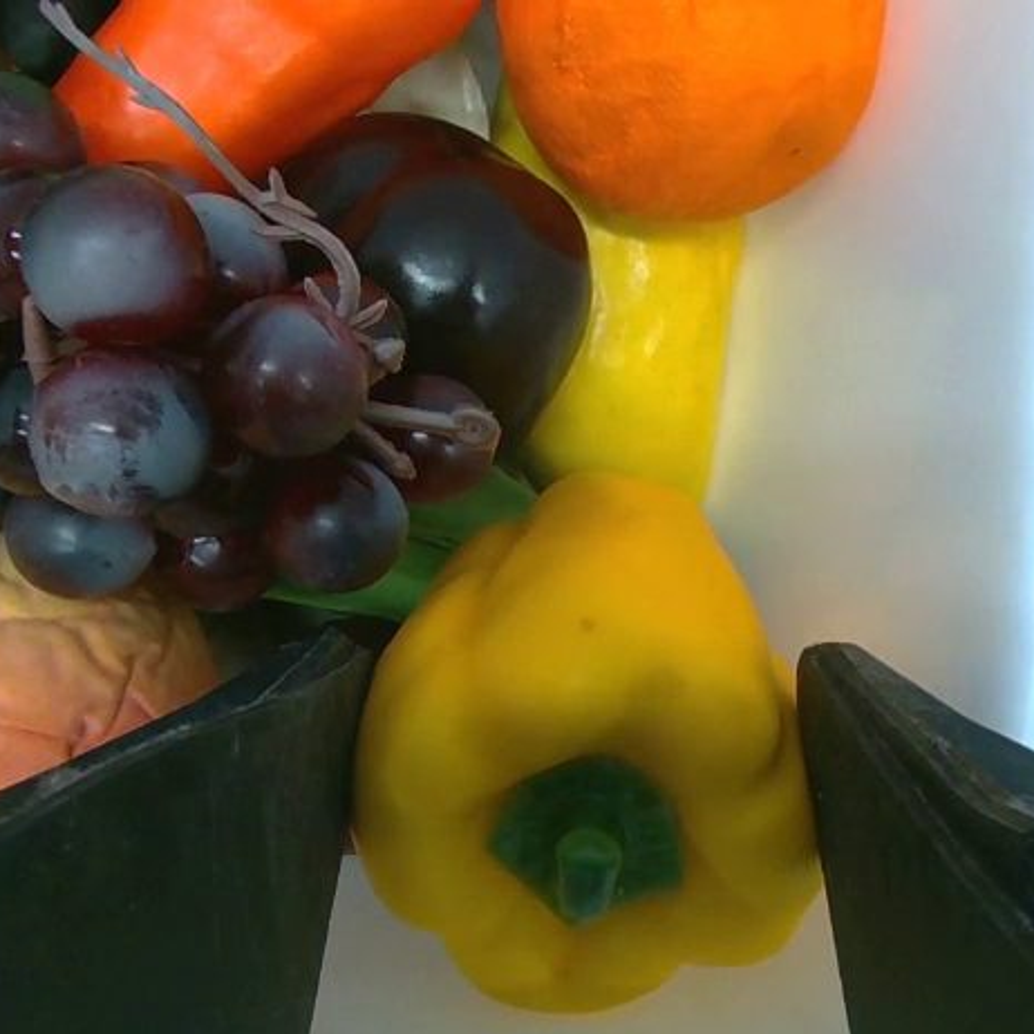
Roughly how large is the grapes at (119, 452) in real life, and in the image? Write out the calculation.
Real size ≈ 1.9 cm
Opposite edges: (119, 350), (119, 515)
Size in the image = 515 − 350 = 165 px
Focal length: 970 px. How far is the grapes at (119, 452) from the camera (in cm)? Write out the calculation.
Distance from the camera = focal length × real size / size in the image = 970 × 1.9 / 165 = 11.2 cm
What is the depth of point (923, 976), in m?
0.092
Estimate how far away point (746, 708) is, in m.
0.122
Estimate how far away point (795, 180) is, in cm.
18.8
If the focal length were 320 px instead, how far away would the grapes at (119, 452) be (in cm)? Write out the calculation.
Distance from the camera = focal length × real size / size in the image = 320 × 1.9 / 165 = 3.7 cm
